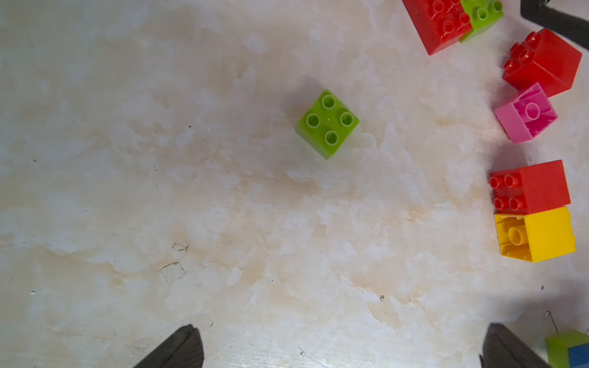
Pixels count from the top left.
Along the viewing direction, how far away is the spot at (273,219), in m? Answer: 0.211 meters
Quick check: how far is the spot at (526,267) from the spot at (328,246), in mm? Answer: 166 millimeters
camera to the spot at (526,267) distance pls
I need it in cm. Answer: 21.9 centimeters
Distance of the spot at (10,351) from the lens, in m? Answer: 0.198 meters
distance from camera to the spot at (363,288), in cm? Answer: 21.1 centimeters
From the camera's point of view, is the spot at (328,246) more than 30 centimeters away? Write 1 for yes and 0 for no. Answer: 0
